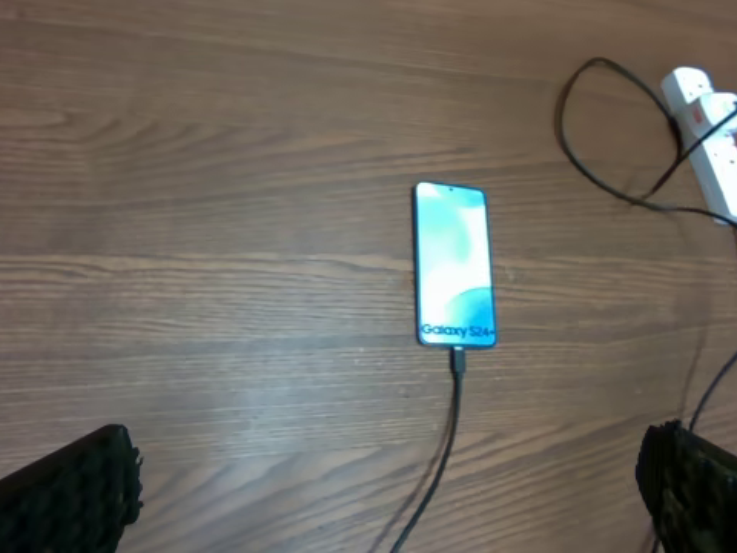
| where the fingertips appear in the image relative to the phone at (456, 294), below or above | below |
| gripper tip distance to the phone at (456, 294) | 14.5in |
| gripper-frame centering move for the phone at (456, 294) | 2.7in to the right; 5.6in down |
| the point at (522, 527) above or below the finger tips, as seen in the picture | below |
